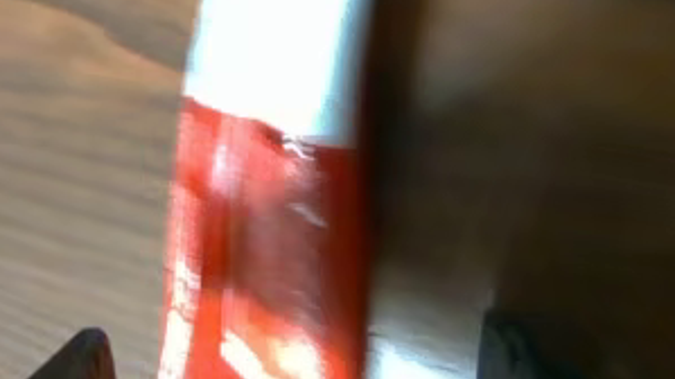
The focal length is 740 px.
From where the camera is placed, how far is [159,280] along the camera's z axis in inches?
5.20

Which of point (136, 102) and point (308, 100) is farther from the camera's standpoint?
point (136, 102)

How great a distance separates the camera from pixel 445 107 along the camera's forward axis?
9.9 cm

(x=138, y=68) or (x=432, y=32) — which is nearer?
(x=432, y=32)

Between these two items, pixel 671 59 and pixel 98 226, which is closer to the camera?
pixel 671 59

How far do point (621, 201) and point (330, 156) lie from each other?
0.04 m

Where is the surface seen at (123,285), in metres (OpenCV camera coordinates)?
(-0.040, 0.018, 0.137)

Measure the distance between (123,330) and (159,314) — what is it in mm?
11

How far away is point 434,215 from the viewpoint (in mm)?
103

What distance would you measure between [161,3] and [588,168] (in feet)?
0.24

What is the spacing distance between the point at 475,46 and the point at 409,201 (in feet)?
0.08

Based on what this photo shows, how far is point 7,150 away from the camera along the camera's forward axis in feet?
0.49

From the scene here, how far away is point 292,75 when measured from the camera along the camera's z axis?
3.52 inches

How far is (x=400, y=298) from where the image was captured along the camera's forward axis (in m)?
0.11

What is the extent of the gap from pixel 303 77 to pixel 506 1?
1.08 inches

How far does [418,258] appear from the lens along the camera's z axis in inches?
4.13

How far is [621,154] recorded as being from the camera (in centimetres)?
8.9

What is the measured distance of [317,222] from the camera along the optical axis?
0.09 m

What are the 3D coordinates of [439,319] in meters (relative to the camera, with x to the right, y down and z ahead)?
(0.014, 0.018, 0.105)

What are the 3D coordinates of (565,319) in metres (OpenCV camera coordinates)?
(0.028, 0.016, 0.096)
